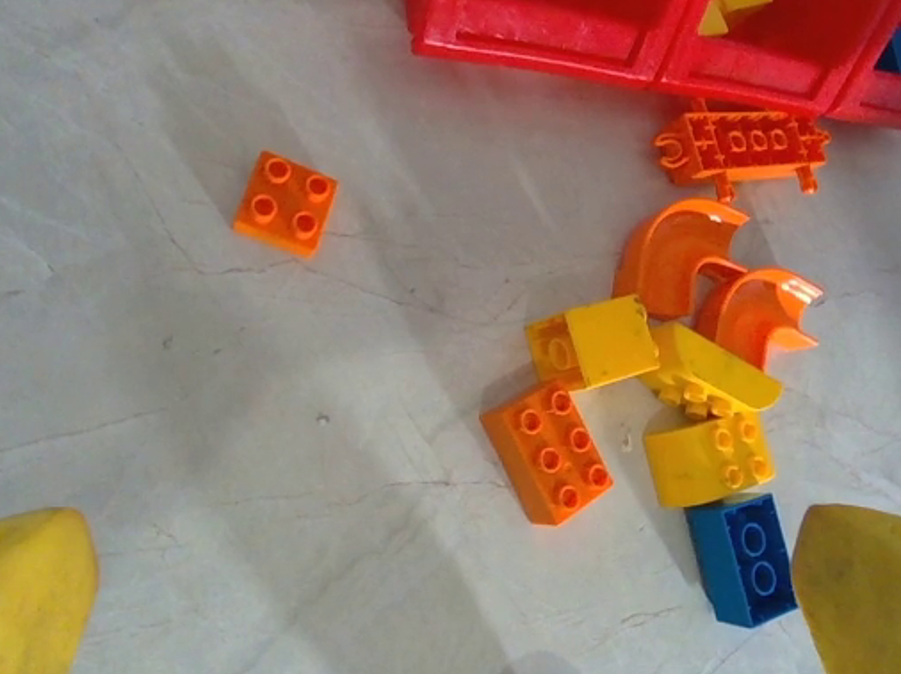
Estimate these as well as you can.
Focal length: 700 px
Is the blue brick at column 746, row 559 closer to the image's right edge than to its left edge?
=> yes
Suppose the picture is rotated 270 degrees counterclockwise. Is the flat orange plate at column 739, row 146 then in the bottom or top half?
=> bottom
